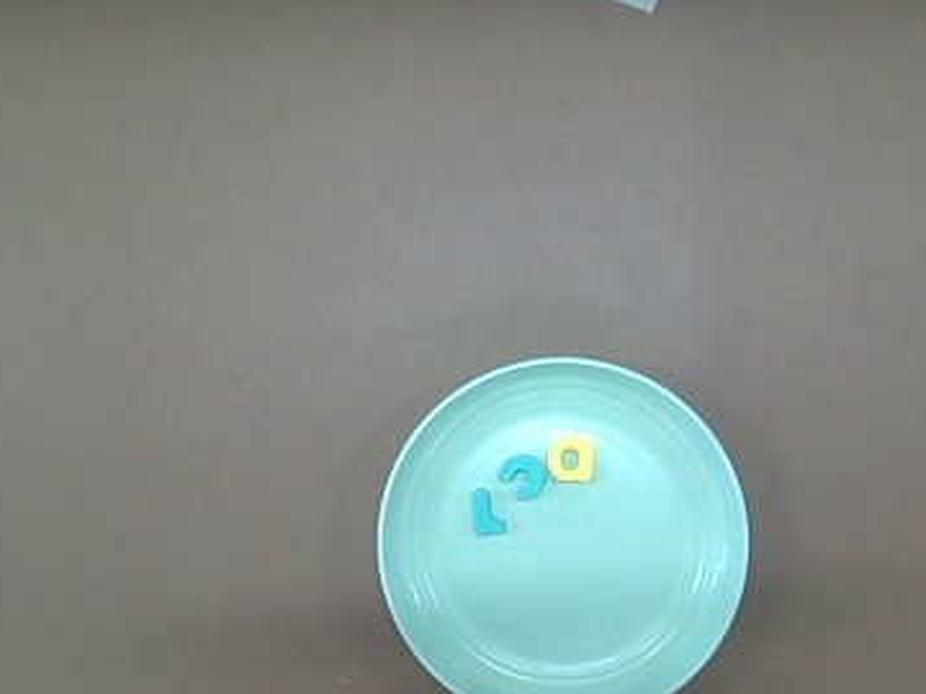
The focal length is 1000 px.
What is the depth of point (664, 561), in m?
0.55
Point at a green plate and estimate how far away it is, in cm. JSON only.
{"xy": [562, 528], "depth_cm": 55.0}
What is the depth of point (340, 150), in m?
0.56
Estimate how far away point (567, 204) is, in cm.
55.9
